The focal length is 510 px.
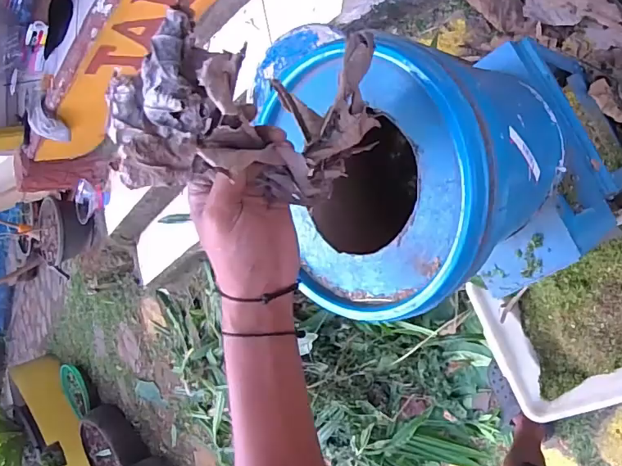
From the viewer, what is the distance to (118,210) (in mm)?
2230

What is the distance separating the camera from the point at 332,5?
129.9cm

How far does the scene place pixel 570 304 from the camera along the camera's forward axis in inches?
41.32

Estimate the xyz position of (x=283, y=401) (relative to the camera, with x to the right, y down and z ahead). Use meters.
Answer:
(-0.026, 0.127, 0.378)

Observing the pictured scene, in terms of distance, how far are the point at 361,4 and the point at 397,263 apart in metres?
0.964

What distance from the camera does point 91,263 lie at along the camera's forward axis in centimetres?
257.7

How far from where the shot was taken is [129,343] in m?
2.956

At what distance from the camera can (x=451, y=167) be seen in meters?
0.457

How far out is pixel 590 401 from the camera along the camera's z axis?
105.8 centimetres

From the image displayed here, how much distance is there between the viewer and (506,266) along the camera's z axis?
0.744 m

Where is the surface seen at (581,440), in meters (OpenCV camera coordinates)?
(0.735, 0.583, 1.172)

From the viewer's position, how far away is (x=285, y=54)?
1.091 m

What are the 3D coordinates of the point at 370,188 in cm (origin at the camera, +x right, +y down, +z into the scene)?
(8.9, -6.7, 76.7)
